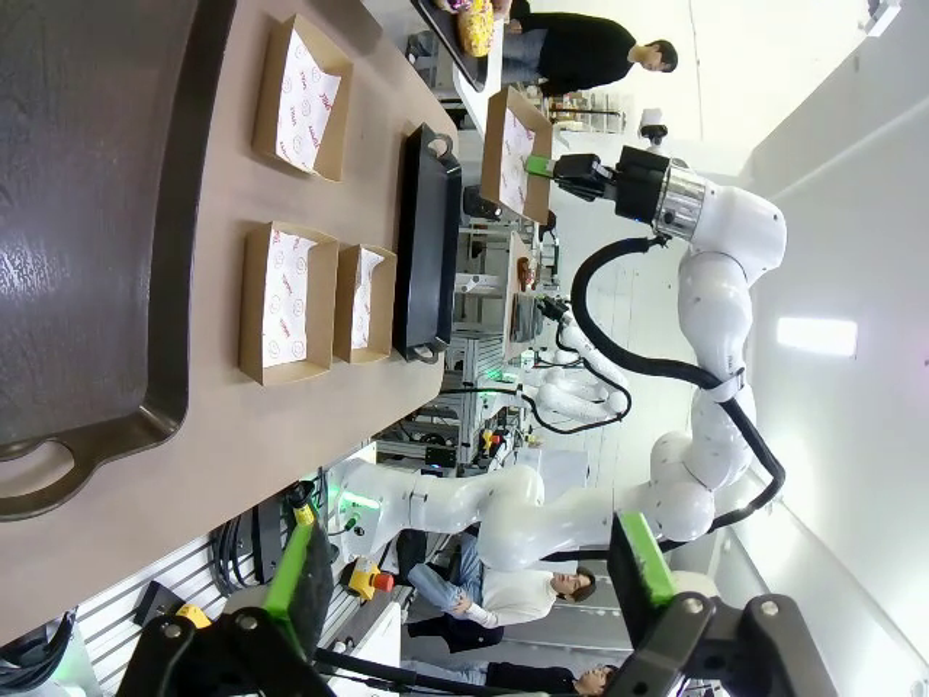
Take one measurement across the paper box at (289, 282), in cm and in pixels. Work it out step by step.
Physical size ≈ 15.7 cm
Endpoints: (283, 382), (293, 225)
Apparent size = √((293 - 283)² + (382 - 225)²) = 157 px
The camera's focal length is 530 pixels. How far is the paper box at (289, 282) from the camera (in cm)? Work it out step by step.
Distance = focal length × physical size / apparent size = 530 × 15.7 / 157 = 53.0 cm
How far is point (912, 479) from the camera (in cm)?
176.0
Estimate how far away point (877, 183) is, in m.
2.224
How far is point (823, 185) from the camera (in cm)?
285.9
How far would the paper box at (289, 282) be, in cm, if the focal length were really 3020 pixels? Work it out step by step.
Distance = focal length × physical size / apparent size = 3020 × 15.7 / 157 = 302.0 cm
